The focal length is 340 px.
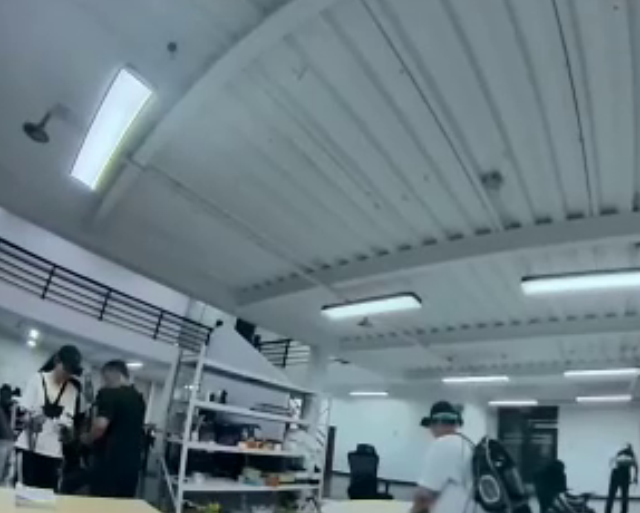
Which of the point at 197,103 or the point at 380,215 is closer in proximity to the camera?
the point at 197,103

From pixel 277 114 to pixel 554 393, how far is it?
424.3 centimetres

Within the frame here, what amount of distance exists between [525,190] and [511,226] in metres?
0.382

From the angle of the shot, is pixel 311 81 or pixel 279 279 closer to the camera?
pixel 311 81

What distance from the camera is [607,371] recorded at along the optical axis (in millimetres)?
2851

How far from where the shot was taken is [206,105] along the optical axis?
6.803ft

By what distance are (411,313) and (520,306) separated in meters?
1.294

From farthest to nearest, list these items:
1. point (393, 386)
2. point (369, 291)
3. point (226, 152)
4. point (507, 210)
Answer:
point (393, 386), point (369, 291), point (226, 152), point (507, 210)

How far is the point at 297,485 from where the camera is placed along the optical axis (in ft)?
11.616

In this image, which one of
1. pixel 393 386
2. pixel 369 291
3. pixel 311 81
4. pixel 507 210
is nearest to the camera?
pixel 311 81

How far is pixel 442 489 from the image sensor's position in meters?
1.478

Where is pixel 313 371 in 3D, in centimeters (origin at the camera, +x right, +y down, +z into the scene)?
(-14.7, 149.3, 446.8)

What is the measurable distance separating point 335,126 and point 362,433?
4.097 m

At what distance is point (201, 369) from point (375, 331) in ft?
7.025

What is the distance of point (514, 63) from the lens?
1325 millimetres

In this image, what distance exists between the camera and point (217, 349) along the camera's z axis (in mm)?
7057

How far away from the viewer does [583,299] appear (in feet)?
8.577

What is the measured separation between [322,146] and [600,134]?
155.4cm

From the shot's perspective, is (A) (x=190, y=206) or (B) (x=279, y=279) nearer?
(A) (x=190, y=206)

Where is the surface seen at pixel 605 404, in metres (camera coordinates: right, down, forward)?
(3.763, 1.868, 3.079)

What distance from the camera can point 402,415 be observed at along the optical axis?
4.255m

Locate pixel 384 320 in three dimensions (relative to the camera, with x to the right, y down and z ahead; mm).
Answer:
(778, 777, 4175)

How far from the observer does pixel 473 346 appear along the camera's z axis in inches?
146.15
